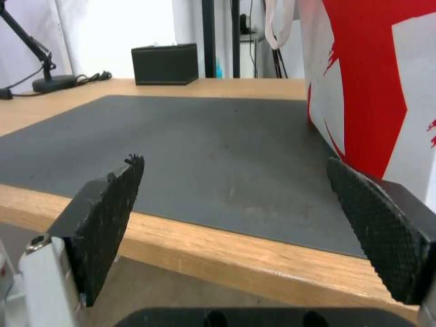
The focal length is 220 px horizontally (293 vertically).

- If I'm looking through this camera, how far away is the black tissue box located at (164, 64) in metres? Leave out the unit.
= 0.751
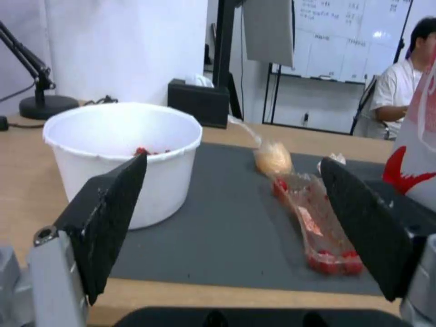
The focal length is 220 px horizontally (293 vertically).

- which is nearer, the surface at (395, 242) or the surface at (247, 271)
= surface at (395, 242)
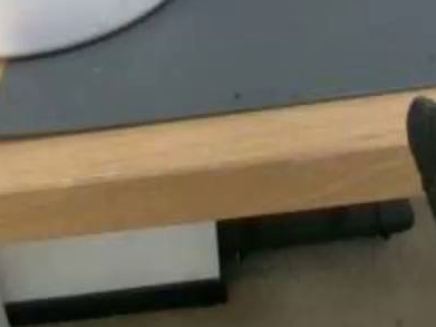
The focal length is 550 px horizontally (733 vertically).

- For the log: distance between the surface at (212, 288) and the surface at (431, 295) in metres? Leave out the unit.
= 0.450
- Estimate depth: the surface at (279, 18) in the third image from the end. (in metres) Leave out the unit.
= 0.247
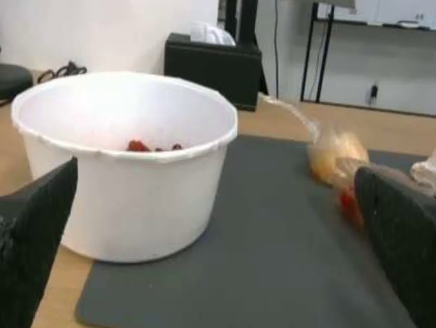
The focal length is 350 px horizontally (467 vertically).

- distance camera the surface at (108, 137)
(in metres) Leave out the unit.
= 0.465
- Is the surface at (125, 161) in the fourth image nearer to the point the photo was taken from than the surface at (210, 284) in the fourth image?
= Yes.
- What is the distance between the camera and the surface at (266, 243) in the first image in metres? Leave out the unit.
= 0.204
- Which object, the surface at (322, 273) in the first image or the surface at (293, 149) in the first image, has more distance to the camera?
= surface at (293, 149) in the first image
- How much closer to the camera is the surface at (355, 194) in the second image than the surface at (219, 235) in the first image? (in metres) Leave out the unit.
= 0.121
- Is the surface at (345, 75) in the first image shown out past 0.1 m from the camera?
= Yes.
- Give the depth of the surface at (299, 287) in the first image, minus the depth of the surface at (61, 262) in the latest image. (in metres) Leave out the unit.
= -0.141
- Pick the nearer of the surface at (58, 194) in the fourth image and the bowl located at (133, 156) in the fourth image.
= surface at (58, 194) in the fourth image
